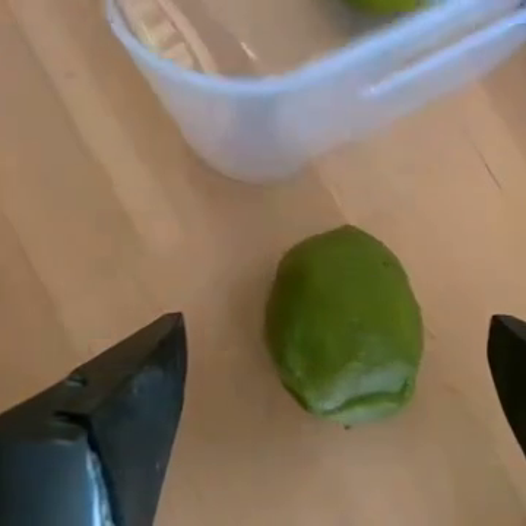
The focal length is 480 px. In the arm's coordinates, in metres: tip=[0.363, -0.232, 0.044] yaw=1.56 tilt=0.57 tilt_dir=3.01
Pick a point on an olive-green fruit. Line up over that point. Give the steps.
Olive-green fruit: at (345, 320)
Where the gripper would land: (337, 346)
Offset right in the picture ≈ 0.002 m
Offset up in the picture ≈ 0.007 m
Picture right, in the arm's axes = (cos(yaw), sin(yaw)) = (cos(1.56), sin(1.56)) = (0.011, 1.000)
Picture up, in the arm's axes = (-sin(yaw), cos(yaw)) = (-1.000, 0.011)
Move = offset right · picture right + offset up · picture up = 0.002 · (0.011, 1.000) + 0.007 · (-1.000, 0.011) = (-0.007, 0.002) m
Target = tip + move = (0.363, -0.232) + (-0.007, 0.002) = (0.356, -0.230) m
Length of the move = √((-0.007)² + 0.002²) = 0.007 m
Already lined up (within 0.02 m)? 0.007 < 0.02, so yes
